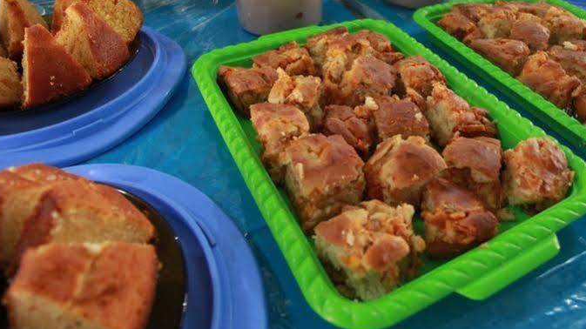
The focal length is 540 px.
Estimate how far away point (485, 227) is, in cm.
40.6
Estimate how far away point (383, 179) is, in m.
0.441
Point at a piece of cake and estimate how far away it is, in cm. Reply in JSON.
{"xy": [81, 310], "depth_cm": 30.5}
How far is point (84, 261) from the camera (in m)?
0.315
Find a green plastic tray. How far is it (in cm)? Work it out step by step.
Position in the image: (434, 279)
Opposite edges: (195, 80), (548, 258)
Size in the image = √((548 - 195)² + (258 - 80)²) = 395 px
Physical size ≈ 29.1 cm
Depth = focal length × physical size / size in the image = 540 × 29.1 / 395 = 39.8 cm
